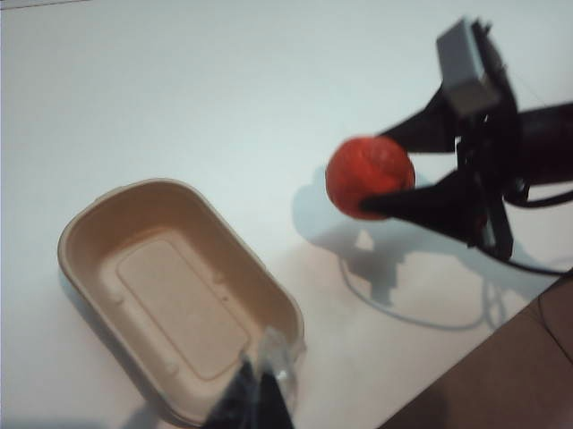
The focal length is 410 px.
foreground pick, point 351,134 vs point 409,273: point 409,273
Euclidean distance point 221,363 to point 351,134 (centimetres): 29.6
direct distance point 131,342–point 377,248 (centimetres): 24.4
point 221,363 depth value (centimetres): 31.8
estimated depth of point 131,342 (centimetres): 27.0
Euclidean distance point 409,273 to point 318,200 (centimetres): 11.8
